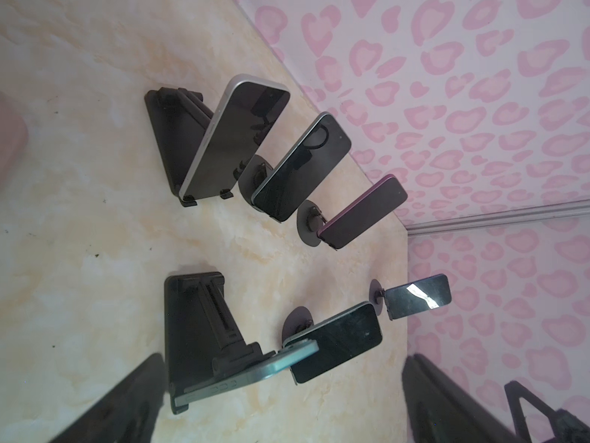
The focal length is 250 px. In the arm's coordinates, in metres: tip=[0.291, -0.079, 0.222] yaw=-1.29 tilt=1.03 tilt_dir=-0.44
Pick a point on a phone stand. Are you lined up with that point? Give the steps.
Phone stand: pixel (309, 219)
Going straight down, the gripper lands at: (109, 323)
Gap right in the picture ~ 0.300 m
Gap up in the picture ~ 0.147 m
Picture right, in the arm's axes = (cos(yaw), sin(yaw)) = (cos(-1.29), sin(-1.29)) = (0.277, -0.961)
Picture up, in the arm's axes = (-sin(yaw), cos(yaw)) = (0.961, 0.277)
Move = gap right * picture right + gap up * picture up = 0.300 * (0.277, -0.961) + 0.147 * (0.961, 0.277) = (0.224, -0.248) m
New position = tip + move = (0.291, -0.079) + (0.224, -0.248) = (0.515, -0.327) m
Length of the move = sqrt(0.224**2 + (-0.248)**2) = 0.334 m
Lined up (within 0.02 m)? 0.334 >= 0.02, so no
